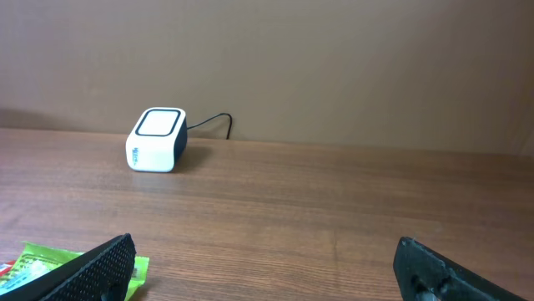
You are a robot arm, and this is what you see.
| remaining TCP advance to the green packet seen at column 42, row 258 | 5.3 in |
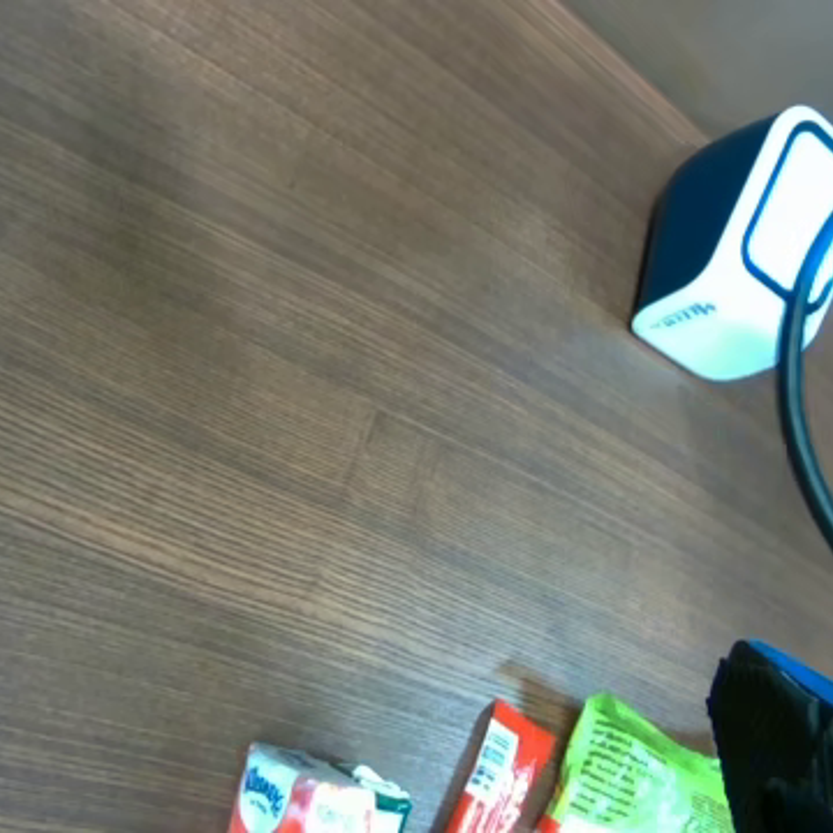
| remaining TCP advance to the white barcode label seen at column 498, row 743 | 6.5 in |
